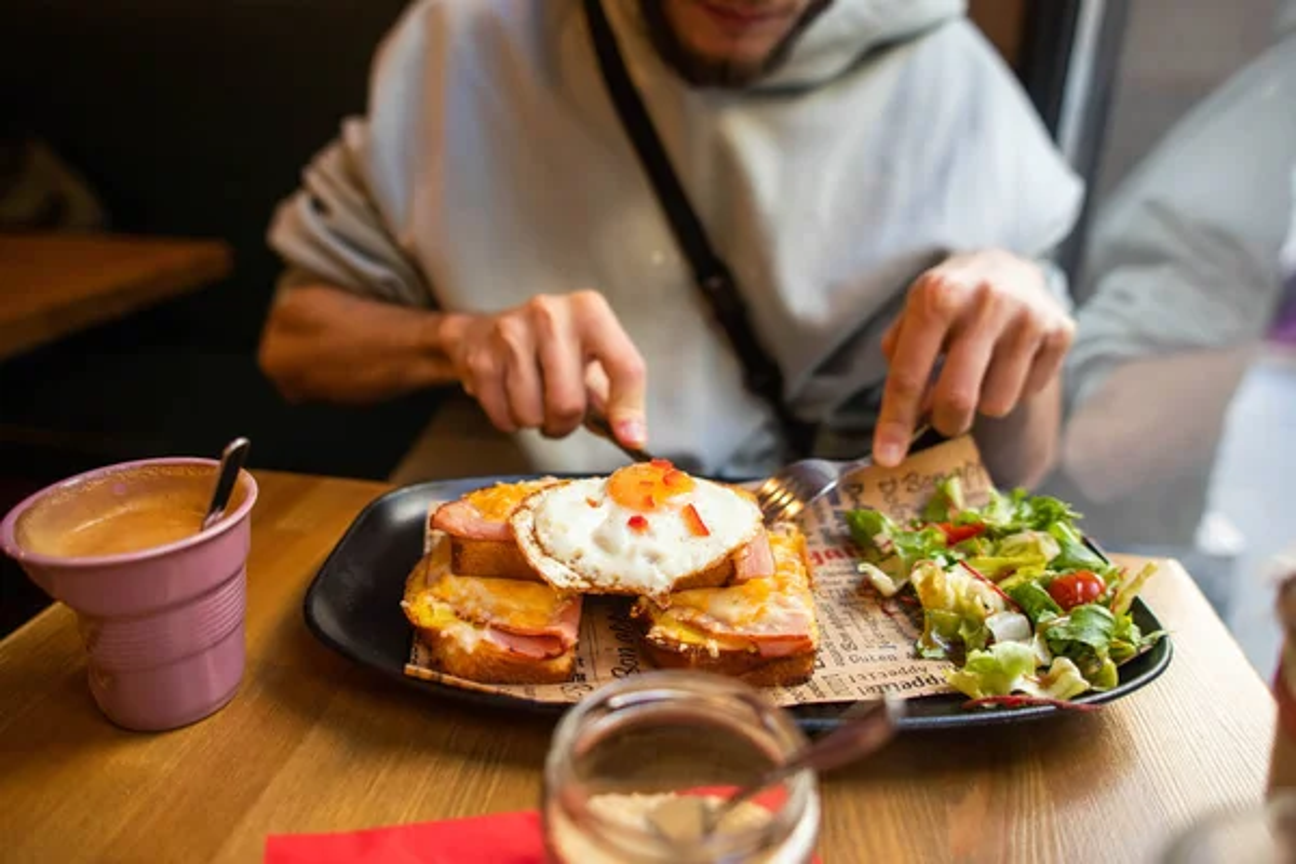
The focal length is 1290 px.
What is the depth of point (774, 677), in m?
0.472
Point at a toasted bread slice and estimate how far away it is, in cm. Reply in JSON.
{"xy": [741, 623], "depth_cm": 47.7}
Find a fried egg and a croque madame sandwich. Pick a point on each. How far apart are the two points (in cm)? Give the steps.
Fried egg: at (633, 530), depth ≈ 48.4 cm
Croque madame sandwich: at (623, 551), depth ≈ 48.0 cm
Gap across the image ≈ 0.9 cm
Depth gap = 48.4 − 48.0 = 0.4 cm
Straight-line distance = √(gap across the image² + depth gap²) = √(0.9² + 0.4²) = 1.0 cm
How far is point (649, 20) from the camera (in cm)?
74.0
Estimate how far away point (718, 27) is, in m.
0.713
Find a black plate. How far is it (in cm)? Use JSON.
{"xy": [383, 627], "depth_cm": 49.3}
